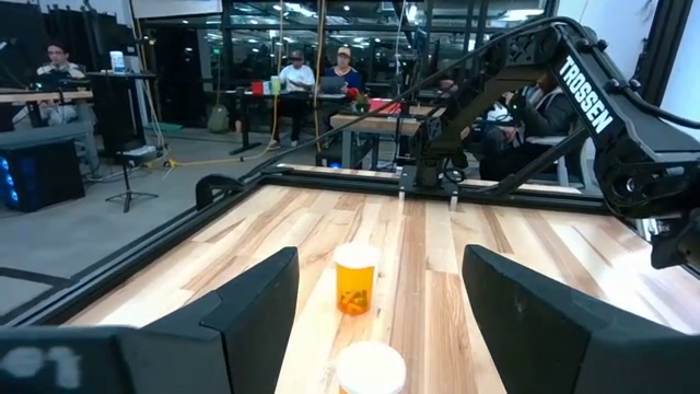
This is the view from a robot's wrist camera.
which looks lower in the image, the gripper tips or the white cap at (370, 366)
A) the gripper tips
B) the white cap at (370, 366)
B
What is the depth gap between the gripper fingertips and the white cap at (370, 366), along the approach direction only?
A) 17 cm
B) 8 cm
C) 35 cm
B
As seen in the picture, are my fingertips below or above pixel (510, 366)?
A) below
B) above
B
